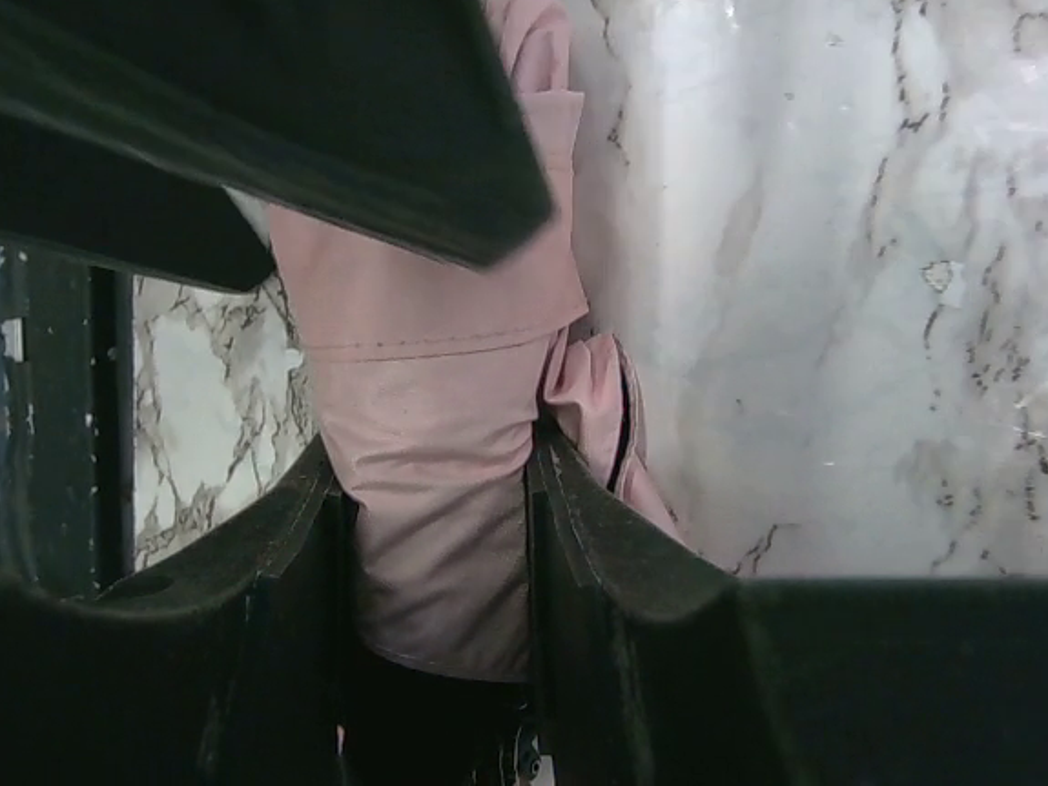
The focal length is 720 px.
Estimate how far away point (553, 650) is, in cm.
9.8
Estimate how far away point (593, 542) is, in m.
0.086
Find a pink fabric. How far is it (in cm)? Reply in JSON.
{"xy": [434, 358], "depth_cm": 10.9}
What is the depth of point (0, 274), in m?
0.270
